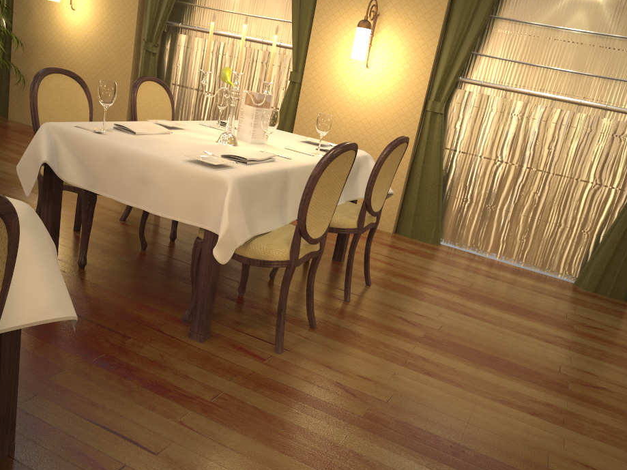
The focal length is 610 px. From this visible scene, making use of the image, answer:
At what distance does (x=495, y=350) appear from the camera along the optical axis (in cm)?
317

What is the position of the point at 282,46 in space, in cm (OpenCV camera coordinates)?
(-27, -168, 543)

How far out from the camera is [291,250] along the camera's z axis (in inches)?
102

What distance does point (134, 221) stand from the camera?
409 centimetres

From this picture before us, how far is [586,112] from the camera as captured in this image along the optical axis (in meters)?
4.58

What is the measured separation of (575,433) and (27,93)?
6.29 meters

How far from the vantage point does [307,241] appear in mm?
2611

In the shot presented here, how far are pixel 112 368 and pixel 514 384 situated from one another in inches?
70.8

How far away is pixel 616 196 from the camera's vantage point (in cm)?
456

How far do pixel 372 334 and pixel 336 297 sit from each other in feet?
1.51

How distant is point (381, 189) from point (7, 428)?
2.29 metres

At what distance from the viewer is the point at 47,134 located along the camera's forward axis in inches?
106

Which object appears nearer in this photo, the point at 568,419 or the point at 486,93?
the point at 568,419

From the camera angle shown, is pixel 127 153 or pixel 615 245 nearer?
pixel 127 153

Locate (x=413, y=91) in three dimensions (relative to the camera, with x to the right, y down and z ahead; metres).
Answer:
(0.79, -1.15, 4.85)

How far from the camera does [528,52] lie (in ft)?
15.3

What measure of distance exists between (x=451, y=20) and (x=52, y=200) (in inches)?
129

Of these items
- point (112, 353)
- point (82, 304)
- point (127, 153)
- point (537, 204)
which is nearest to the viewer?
point (112, 353)

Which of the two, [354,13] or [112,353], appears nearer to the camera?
[112,353]

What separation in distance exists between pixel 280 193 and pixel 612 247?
2.88 meters

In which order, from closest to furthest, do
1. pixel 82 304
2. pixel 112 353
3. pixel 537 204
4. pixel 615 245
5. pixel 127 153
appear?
pixel 112 353, pixel 127 153, pixel 82 304, pixel 615 245, pixel 537 204

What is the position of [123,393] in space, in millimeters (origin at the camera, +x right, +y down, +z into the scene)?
(-678, 568, 2147)

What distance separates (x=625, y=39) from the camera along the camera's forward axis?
14.4 feet
